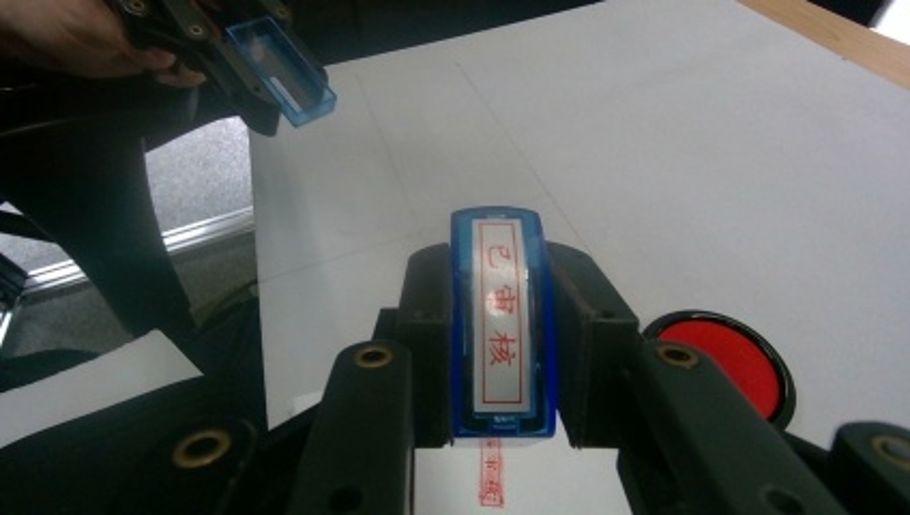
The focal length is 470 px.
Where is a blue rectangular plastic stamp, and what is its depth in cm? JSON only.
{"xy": [503, 359], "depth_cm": 8.7}
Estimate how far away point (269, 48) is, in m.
0.21
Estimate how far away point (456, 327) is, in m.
0.09
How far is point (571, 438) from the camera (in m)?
0.08
